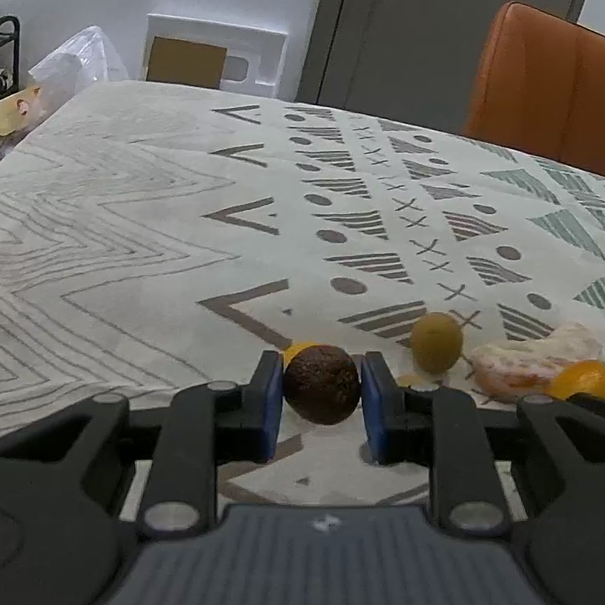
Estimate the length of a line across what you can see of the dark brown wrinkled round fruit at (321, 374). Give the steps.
Physical size ≈ 2.1 cm
Opposite edges: (321, 345), (321, 423)
Apparent size = 423 - 345 = 78 px
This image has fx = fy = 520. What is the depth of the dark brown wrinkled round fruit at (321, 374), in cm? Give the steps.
Depth = focal length · physical size / apparent size = 520 · 2.1 / 78 = 14.0 cm
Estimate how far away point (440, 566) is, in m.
0.050
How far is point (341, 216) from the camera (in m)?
0.335
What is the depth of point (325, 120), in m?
0.470
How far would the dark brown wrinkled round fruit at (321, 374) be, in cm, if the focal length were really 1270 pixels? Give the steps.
Depth = focal length · physical size / apparent size = 1270 · 2.1 / 78 = 34.2 cm
